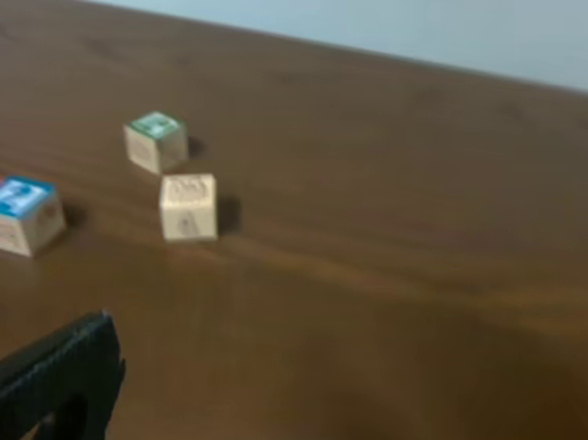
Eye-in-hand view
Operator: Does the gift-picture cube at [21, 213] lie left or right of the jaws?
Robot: left
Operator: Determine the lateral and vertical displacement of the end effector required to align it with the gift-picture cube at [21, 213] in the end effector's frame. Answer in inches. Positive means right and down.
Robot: -7.2, 2.6
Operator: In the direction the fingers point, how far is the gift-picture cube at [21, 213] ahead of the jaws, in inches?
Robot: 6.4
